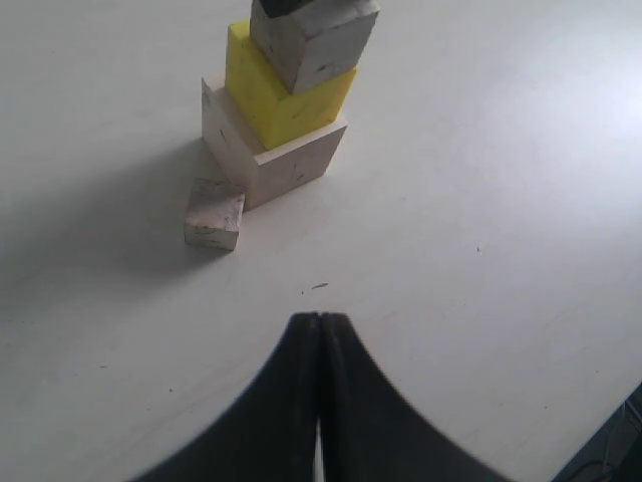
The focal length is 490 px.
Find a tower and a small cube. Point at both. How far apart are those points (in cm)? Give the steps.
Tower: at (276, 131), depth ≈ 32.6 cm
Small cube: at (215, 213), depth ≈ 35.9 cm
Gap in the image plane ≈ 7.2 cm
Depth gap = 35.9 - 32.6 = 3.3 cm
Straight-line distance = √(gap in the image plane² + depth gap²) = √(7.2² + 3.3²) = 7.9 cm
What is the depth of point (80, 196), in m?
0.383
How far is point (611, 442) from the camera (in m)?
0.396
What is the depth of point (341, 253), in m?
0.411
